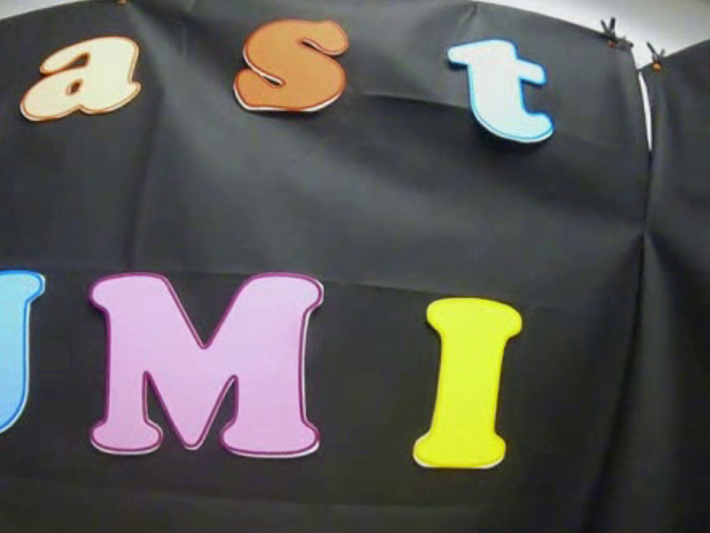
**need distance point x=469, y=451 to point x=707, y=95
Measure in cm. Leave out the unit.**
99.9

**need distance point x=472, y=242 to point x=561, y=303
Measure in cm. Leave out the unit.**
20.2

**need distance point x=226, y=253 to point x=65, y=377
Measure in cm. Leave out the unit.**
34.0

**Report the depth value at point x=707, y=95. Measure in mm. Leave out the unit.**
900

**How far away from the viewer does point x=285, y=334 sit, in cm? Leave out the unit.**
79.3

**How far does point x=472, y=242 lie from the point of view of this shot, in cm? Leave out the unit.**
88.5

